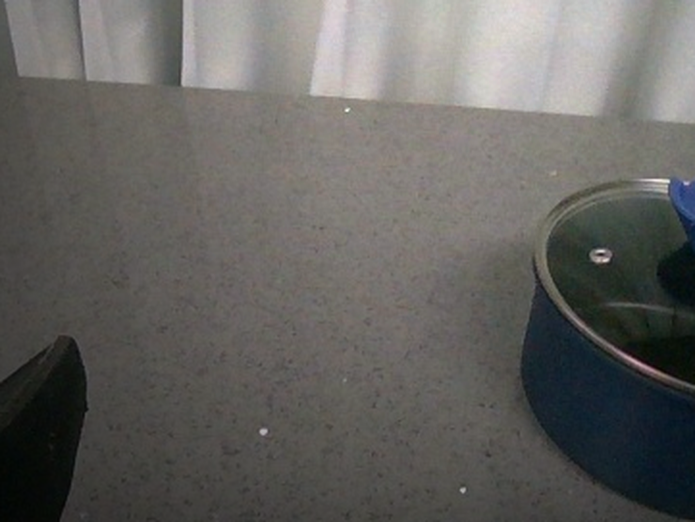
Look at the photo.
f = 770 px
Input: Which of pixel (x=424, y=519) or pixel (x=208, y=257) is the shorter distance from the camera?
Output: pixel (x=424, y=519)
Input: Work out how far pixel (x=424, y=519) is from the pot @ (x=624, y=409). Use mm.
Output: 105
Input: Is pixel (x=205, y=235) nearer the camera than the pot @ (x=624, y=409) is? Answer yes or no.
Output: no
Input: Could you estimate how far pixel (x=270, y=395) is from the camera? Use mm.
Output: 427
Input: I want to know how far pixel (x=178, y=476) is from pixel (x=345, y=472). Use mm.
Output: 82
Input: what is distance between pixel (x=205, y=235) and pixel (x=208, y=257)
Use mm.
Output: 28
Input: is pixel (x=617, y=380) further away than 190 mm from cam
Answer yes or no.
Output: yes
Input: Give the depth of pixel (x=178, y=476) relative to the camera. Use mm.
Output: 379
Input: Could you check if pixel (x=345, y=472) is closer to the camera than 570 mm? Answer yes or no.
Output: yes
